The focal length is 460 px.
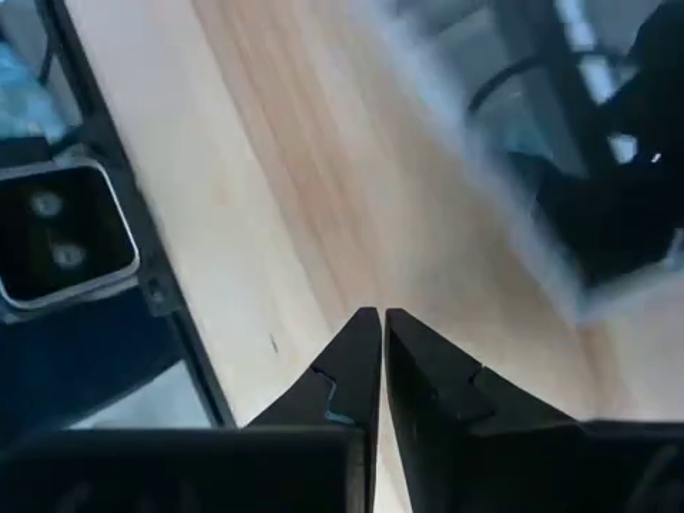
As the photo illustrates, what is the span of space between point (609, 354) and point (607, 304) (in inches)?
0.40

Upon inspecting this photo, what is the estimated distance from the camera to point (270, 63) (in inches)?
4.73

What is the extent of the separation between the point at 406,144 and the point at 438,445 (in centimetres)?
6.4

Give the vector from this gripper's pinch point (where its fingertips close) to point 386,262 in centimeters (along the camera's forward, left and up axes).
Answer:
(0.6, 0.1, 1.7)

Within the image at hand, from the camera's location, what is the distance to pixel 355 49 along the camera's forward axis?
0.105 metres

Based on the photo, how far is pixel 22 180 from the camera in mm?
148

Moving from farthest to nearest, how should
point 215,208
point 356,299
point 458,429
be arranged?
1. point 215,208
2. point 356,299
3. point 458,429

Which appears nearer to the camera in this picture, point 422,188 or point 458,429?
point 458,429

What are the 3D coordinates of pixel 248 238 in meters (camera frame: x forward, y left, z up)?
(0.145, 0.029, 0.006)

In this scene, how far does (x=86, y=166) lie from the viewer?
162mm

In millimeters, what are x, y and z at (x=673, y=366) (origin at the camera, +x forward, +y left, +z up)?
(84, -61, -20)

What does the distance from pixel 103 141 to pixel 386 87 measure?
12.0cm

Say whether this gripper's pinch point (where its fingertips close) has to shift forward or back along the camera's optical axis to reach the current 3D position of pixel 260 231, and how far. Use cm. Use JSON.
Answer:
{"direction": "forward", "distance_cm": 3.2}

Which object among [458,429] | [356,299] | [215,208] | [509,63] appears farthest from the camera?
[215,208]

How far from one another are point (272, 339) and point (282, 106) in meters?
0.073

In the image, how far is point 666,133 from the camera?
0.077 m

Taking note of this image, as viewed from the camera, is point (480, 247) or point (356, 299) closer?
point (480, 247)

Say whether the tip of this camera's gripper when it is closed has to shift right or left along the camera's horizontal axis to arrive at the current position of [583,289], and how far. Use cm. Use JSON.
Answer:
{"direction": "right", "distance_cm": 3.6}

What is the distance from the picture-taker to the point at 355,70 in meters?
0.106

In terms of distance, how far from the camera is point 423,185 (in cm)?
10.5

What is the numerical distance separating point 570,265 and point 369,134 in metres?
0.052

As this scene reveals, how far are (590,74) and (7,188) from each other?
0.162m

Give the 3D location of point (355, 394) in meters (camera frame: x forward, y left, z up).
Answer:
(0.066, -0.002, -0.020)

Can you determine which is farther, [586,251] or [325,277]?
[325,277]

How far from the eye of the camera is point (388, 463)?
0.133 meters

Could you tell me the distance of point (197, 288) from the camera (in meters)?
0.170

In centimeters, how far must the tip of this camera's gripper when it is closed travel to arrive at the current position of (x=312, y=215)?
3.9
